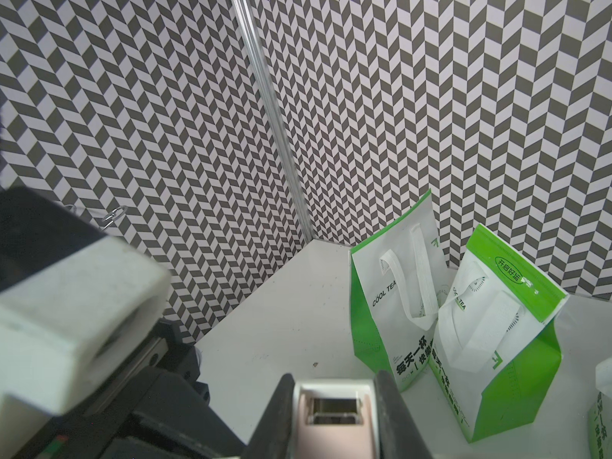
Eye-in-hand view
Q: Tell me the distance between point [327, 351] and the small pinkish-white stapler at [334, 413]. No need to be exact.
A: Straight line: 19 inches.
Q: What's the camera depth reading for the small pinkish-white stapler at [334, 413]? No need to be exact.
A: Somewhere near 3 inches.
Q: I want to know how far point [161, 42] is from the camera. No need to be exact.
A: Estimated at 22 inches.
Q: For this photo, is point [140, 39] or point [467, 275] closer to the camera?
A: Pretty sure it's point [467, 275].
